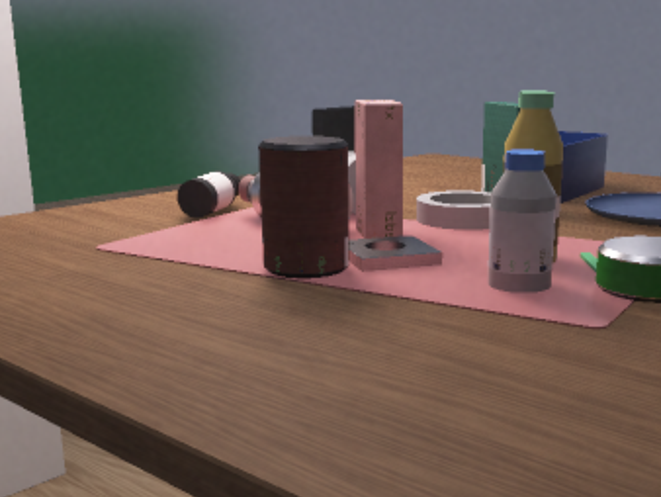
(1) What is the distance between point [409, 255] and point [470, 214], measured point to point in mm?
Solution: About 175 millimetres
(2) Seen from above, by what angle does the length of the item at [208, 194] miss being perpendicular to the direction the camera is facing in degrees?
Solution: About 73°
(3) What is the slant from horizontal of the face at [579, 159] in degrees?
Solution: About 90°
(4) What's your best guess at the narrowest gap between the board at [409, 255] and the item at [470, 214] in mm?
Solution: About 93 millimetres
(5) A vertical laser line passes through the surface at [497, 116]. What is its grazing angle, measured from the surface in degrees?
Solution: About 0°
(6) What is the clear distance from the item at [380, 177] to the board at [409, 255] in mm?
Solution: About 30 millimetres
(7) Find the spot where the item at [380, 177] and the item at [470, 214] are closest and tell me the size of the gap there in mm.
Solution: About 40 millimetres
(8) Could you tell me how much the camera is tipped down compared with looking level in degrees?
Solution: About 13°
